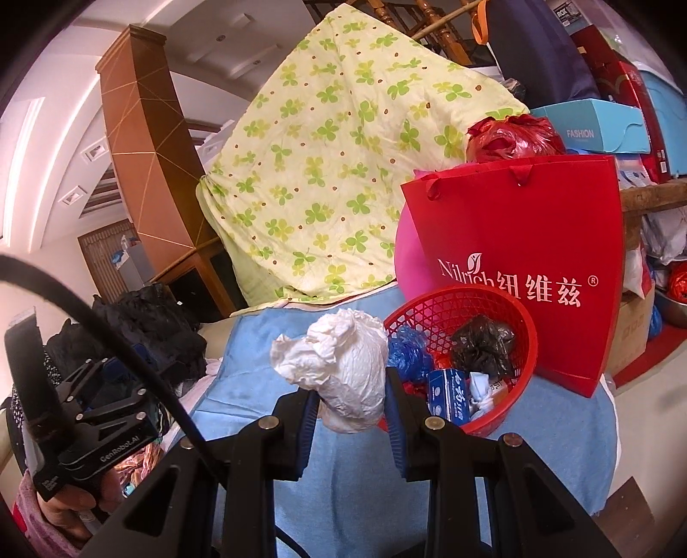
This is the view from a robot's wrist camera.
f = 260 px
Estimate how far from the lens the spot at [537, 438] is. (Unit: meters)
Estimated at 0.254 meters.
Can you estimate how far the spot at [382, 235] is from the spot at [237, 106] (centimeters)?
The distance is about 382.8 centimeters.
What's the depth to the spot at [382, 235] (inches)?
Depth: 42.0 inches.
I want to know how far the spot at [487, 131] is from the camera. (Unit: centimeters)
The depth is 36.3 centimeters.
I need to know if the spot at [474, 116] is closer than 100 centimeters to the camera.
Yes
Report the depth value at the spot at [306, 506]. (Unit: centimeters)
Somewhere near 30.6 centimeters.
